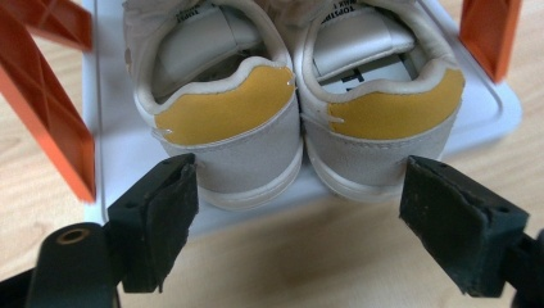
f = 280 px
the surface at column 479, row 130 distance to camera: 150 millimeters.
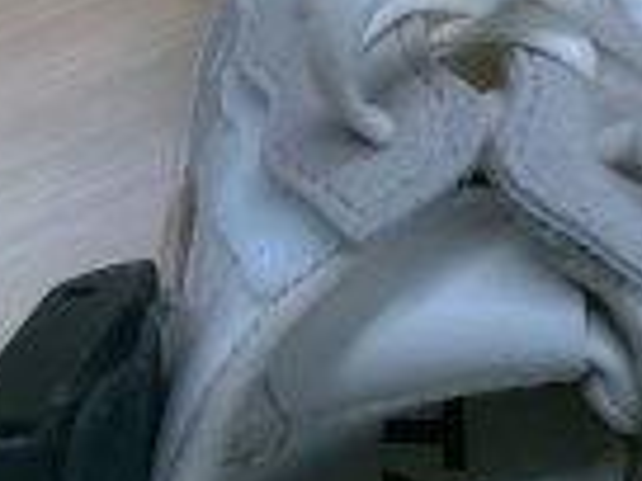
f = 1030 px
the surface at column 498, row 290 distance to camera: 89 millimeters.
